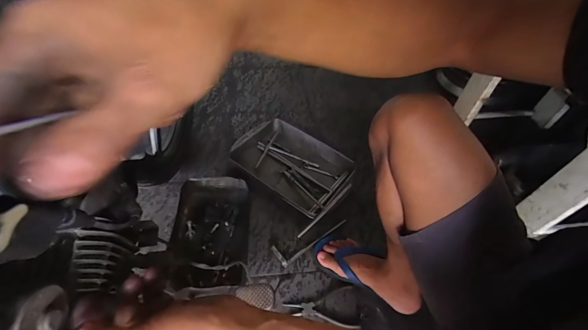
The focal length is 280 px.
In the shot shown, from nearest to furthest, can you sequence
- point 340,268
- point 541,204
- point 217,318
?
point 217,318 → point 340,268 → point 541,204

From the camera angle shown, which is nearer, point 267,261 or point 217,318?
point 217,318

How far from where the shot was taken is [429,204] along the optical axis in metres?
0.39

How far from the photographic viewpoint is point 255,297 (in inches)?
14.81

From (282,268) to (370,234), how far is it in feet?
0.79

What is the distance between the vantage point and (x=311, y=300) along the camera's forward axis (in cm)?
63.5

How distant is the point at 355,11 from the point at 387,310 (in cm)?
63.0

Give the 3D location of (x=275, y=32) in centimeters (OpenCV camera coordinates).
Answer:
(-1.1, -8.3, 17.6)

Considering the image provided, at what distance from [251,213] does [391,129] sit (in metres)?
0.47

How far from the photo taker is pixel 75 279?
29.8 centimetres

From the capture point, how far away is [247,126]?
3.168 ft

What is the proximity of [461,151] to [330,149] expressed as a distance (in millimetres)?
504

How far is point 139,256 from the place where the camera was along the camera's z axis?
1.279 ft

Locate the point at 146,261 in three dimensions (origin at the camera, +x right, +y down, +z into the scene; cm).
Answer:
(-20.6, 13.6, 39.2)

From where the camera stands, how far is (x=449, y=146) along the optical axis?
0.36 metres

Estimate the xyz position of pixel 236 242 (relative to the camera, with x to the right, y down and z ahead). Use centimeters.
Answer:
(-14.4, 19.3, 70.0)

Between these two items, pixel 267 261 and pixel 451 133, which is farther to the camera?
pixel 267 261

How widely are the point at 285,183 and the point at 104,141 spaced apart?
70.4 cm

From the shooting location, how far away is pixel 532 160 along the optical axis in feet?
2.64

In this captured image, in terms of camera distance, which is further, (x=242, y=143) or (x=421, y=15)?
(x=242, y=143)

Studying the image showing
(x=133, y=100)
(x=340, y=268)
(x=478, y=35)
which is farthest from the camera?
(x=340, y=268)

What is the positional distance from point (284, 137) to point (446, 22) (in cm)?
72.3

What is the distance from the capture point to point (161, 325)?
18.7 cm
